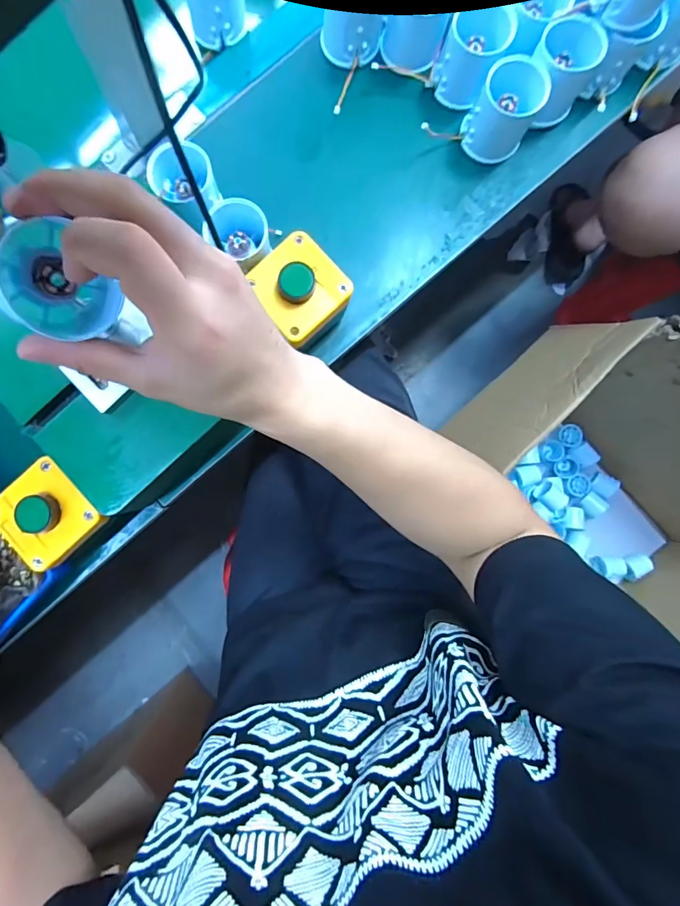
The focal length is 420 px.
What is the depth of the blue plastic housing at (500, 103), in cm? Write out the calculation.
Edges: (533, 58), (470, 159)
Actual size ≈ 10.3 cm
Apparent size = √((533 − 470)² + (159 − 58)²) = 119 px
Depth = focal length × actual size ÷ apparent size = 420 × 10.3 ÷ 119 = 36.4 cm
